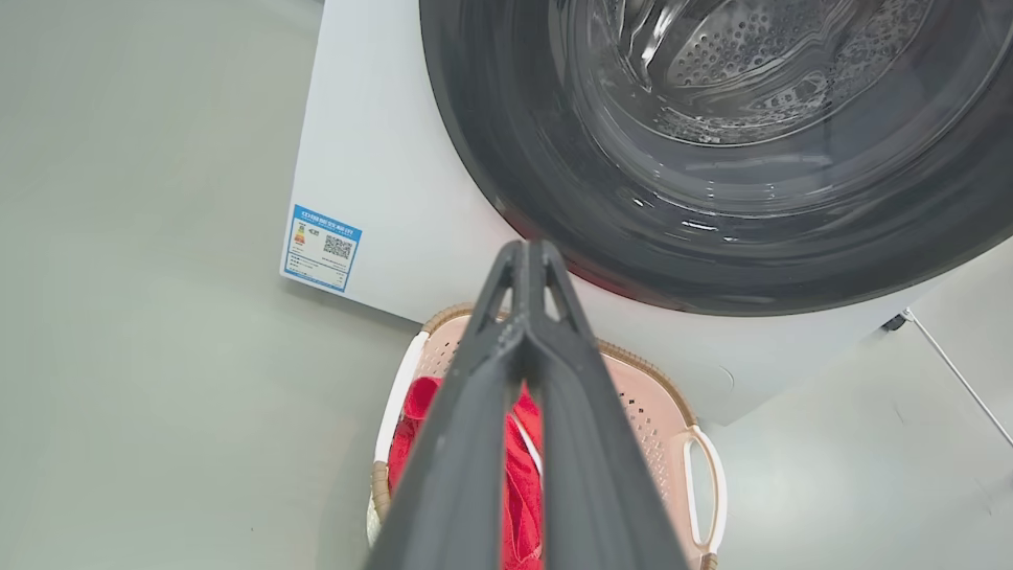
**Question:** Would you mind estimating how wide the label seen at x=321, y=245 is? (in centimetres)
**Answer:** Somewhere near 7.2 centimetres.

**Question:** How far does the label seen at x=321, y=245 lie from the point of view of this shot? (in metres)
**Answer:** About 0.545 metres from the camera.

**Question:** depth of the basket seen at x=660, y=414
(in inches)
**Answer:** Looks like 20.6 inches.

